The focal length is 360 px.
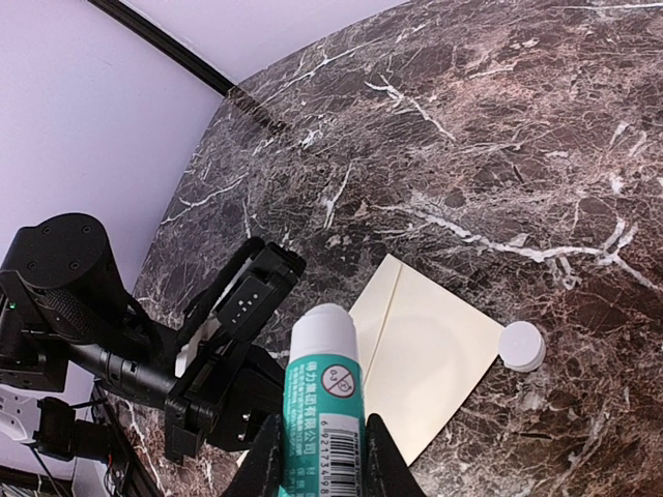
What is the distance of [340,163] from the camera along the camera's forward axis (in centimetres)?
34.6

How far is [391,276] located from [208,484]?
0.262 m

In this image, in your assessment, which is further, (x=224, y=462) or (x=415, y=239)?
(x=224, y=462)

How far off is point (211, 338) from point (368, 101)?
0.289 m

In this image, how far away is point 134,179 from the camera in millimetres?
657

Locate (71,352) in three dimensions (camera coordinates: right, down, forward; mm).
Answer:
(-175, 72, 199)

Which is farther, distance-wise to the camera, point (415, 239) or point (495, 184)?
point (415, 239)

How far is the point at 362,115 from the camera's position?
14.00 inches

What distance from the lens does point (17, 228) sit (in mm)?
491

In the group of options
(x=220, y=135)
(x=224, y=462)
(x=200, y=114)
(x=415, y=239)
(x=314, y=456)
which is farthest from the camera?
(x=200, y=114)

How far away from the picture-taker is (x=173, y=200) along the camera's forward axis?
65.9 centimetres

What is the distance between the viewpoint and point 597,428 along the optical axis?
0.123m

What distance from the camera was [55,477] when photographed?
0.514 m

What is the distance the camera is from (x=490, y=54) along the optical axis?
0.268 m

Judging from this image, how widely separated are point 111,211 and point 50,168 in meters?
0.158

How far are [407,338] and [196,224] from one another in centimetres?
40.6

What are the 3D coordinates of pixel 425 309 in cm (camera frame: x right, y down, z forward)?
(6.7, 3.9, 22.1)

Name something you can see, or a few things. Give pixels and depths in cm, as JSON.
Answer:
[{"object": "glue stick", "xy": [323, 383], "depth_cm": 8.8}]
